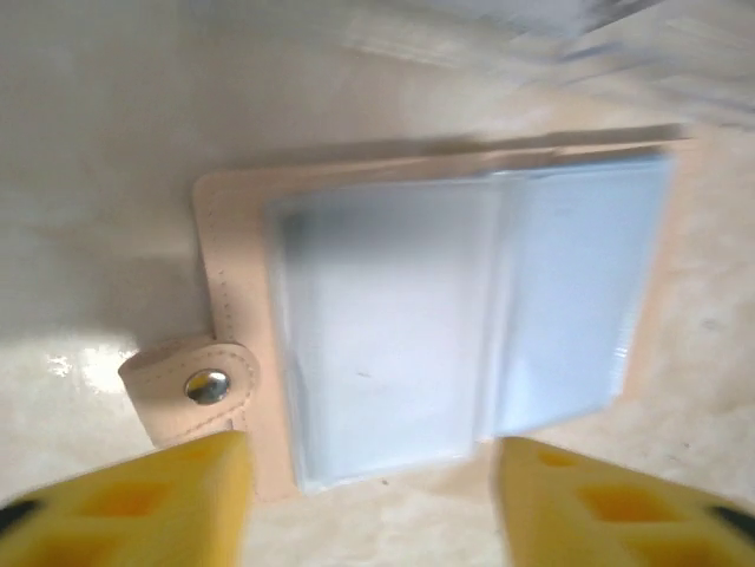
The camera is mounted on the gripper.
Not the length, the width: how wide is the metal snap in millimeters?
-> 11 mm
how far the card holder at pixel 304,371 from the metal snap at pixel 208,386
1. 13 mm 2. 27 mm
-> 2
